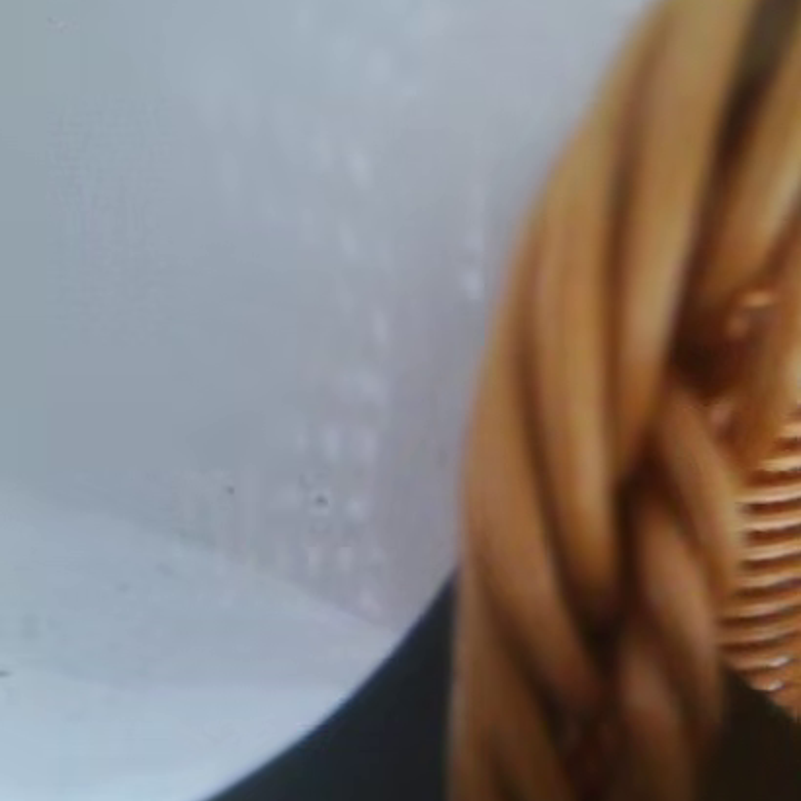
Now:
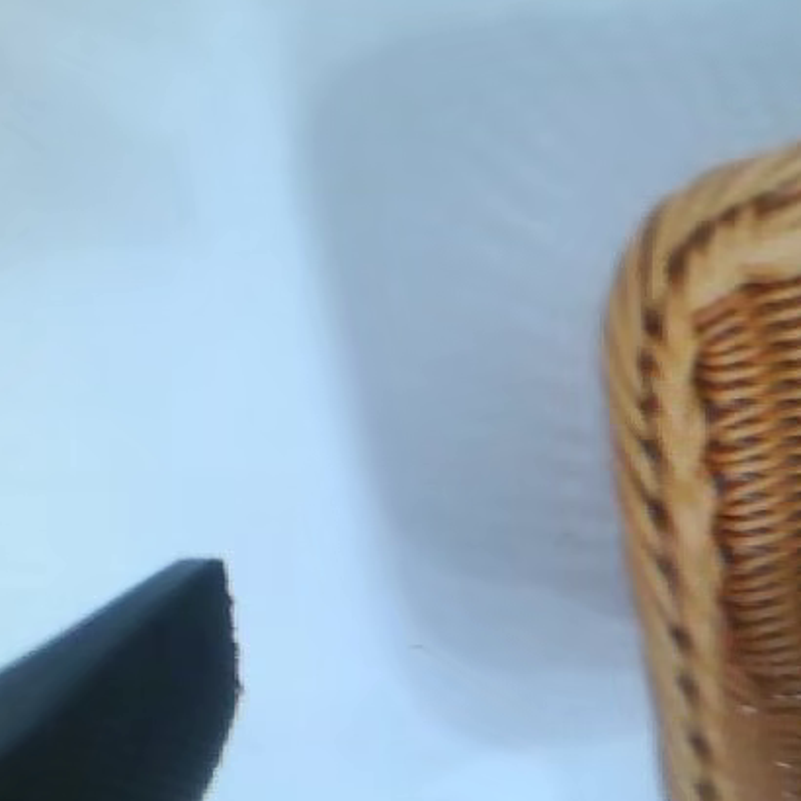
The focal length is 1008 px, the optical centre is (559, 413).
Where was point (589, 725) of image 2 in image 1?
hidden
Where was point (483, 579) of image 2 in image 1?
[181, 560]
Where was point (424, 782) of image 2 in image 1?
out of view
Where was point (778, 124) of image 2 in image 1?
out of view
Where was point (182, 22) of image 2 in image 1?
out of view
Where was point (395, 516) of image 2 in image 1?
[2, 444]
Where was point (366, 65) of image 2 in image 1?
out of view
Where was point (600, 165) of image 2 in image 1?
out of view
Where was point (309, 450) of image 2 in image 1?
out of view
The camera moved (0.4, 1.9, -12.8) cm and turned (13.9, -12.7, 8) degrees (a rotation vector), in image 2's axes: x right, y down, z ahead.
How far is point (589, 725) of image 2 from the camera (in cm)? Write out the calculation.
In image 1: hidden, so can't triangulate
Depth: about 29.4 cm
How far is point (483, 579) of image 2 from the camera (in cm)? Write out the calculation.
In image 1: (181, 560)
Lens distortion: small
With the camera's turn undone = (181, 560) rotated by (-13.9, 12.7, -8) degrees = (444, 847)
Disparity in y = 847 - 579 = 268 px
Pixels from centre = 847 - 413 = 434 px
Depth = (focal length * move down - pixels from centre * move ahead) / disparity = (1008 * 1.9 - 434 * (-12.8)) / 268 = (1915.2 - (-5555.2)) / 268 = 7470.4 / 268 = 27.9 cm
